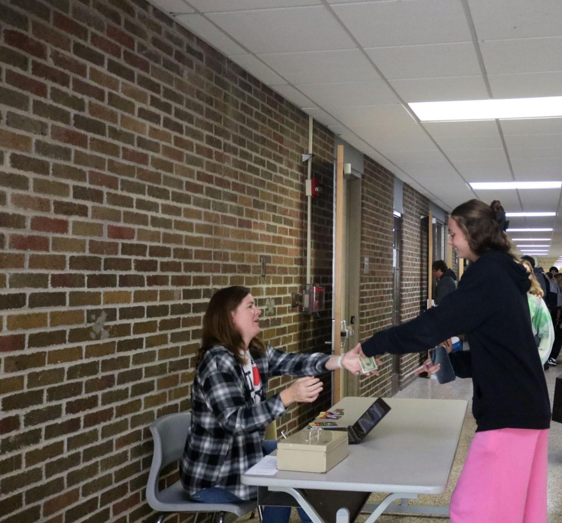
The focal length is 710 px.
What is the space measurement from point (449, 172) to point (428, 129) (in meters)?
2.46

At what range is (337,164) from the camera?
5.18 m

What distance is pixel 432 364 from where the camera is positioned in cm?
315

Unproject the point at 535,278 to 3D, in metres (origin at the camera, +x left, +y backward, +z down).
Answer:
(-1.73, -4.82, 0.12)

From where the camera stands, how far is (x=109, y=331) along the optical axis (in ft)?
9.78

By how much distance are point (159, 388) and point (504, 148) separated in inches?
179

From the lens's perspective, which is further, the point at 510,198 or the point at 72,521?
the point at 510,198

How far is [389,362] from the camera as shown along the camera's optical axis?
845cm

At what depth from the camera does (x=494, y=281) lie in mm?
2530

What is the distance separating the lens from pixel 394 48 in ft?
12.7

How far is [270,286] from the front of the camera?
15.8 feet

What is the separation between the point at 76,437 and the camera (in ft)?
9.16

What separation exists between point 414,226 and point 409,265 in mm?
656

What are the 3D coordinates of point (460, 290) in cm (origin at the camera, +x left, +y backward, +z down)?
(-65, -255, 10)

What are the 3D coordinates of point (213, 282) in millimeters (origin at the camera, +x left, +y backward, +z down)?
(373, -3936, 115)

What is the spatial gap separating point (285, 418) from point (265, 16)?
2.82m

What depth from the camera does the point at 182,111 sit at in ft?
11.9

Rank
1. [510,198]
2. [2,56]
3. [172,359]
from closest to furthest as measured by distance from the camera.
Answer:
[2,56], [172,359], [510,198]

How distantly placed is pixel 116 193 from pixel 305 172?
8.69 ft

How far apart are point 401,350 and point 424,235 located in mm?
8667

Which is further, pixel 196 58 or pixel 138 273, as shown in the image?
pixel 196 58

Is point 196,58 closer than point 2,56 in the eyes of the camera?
No

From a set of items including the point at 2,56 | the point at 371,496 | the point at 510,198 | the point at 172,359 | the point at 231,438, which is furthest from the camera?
the point at 510,198
